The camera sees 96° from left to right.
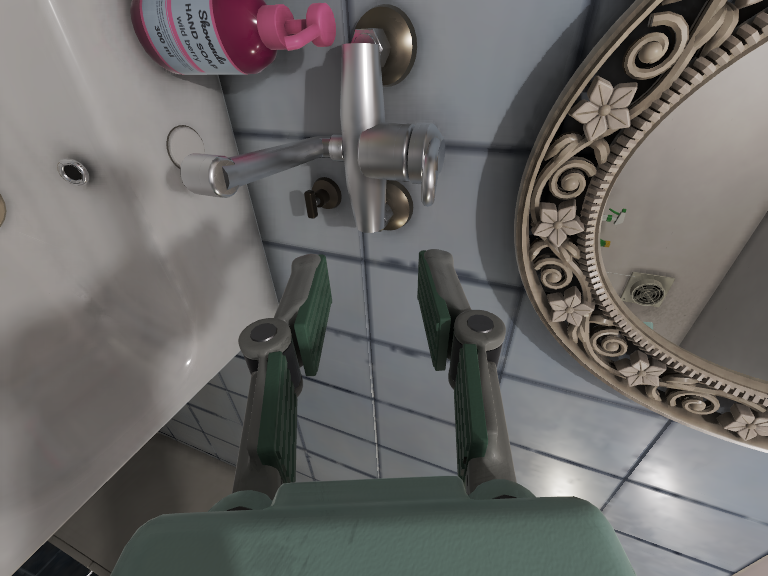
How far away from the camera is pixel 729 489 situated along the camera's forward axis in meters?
0.447

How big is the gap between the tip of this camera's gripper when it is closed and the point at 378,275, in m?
0.330

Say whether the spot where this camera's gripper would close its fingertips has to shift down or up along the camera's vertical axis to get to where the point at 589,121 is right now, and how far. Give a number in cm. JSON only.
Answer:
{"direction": "up", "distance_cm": 12.7}

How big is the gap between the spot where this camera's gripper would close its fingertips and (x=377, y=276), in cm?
33.1

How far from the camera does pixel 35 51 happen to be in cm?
26.5

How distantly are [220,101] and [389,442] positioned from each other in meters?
0.640

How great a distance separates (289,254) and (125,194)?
21.2cm

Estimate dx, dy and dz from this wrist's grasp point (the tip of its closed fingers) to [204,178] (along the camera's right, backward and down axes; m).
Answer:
(-0.101, -0.065, -0.067)

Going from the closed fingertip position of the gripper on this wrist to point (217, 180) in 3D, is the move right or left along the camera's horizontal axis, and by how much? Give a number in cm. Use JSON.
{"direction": "left", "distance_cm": 9.5}

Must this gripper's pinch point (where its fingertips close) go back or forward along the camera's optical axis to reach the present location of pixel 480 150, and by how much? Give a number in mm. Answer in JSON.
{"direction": "forward", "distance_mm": 196}

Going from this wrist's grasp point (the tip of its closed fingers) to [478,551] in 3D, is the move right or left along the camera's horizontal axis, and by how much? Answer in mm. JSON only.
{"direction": "right", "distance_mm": 17}

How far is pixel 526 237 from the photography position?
12.90 inches

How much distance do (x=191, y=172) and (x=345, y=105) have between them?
0.462 feet

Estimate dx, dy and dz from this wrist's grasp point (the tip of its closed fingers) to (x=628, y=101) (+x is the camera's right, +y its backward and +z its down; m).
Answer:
(0.174, -0.103, -0.133)

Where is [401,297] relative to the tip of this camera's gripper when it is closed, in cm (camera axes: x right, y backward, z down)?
(2.8, -33.6, 1.0)

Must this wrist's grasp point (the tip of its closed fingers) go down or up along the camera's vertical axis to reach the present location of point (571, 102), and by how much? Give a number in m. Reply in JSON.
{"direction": "up", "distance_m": 0.139}

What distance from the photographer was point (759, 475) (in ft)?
1.374

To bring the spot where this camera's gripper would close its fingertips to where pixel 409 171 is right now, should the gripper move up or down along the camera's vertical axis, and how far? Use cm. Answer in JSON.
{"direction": "up", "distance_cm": 9.9}

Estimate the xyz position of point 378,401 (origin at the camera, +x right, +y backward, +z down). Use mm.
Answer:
(-10, -632, 209)

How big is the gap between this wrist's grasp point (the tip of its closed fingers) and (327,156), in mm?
231
